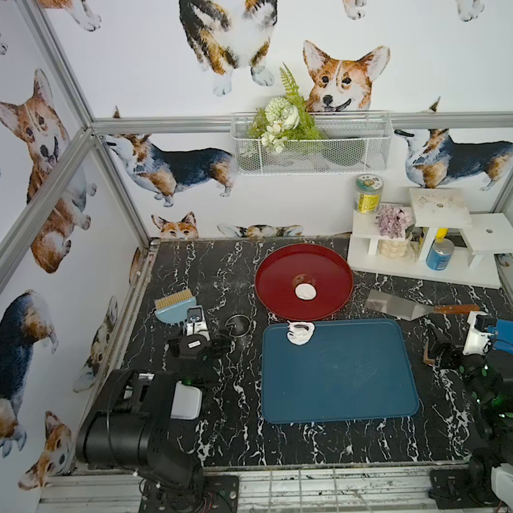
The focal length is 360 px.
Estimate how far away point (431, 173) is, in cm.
110.0
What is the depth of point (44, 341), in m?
0.771
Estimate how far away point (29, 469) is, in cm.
72.8
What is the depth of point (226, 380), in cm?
91.7
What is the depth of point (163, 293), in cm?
109.9
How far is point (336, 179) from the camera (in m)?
1.100
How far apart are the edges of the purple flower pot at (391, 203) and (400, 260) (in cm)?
23.3
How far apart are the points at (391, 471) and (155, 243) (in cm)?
99.9
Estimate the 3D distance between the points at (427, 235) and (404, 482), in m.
0.654
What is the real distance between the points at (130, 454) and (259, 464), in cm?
42.4
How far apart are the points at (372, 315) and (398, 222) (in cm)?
27.7
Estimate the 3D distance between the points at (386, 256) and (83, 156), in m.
0.888
